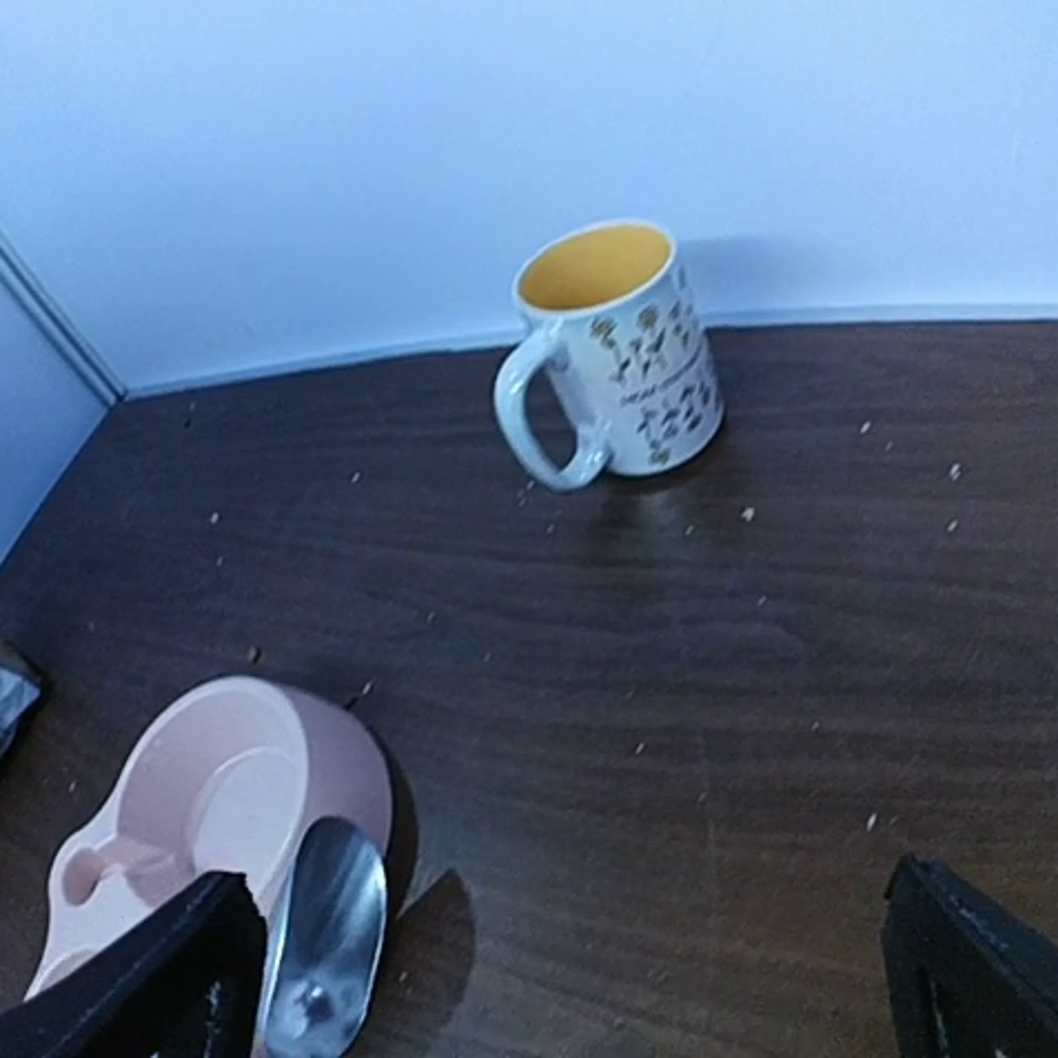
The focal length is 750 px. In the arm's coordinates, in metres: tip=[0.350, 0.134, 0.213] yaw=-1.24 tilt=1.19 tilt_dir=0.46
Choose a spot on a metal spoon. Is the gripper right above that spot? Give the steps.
Metal spoon: pixel (331, 919)
Going straight down, the gripper lands at: (748, 1020)
Offset right in the picture ≈ -0.159 m
Offset up in the picture ≈ 0.043 m
Picture right, in the arm's axes = (cos(yaw), sin(yaw)) = (cos(-1.24), sin(-1.24)) = (0.325, -0.946)
Picture up, in the arm's axes = (-sin(yaw), cos(yaw)) = (0.946, 0.325)
Move = offset right · picture right + offset up · picture up = -0.159 · (0.325, -0.946) + 0.043 · (0.946, 0.325) = (-0.011, 0.164) m
Target = tip + move = (0.350, 0.134) + (-0.011, 0.164) = (0.339, 0.298) m
Length of the move = √((-0.011)² + 0.164²) = 0.164 m
Lined up (within 0.02 m)? 0.164 ≥ 0.02, so no
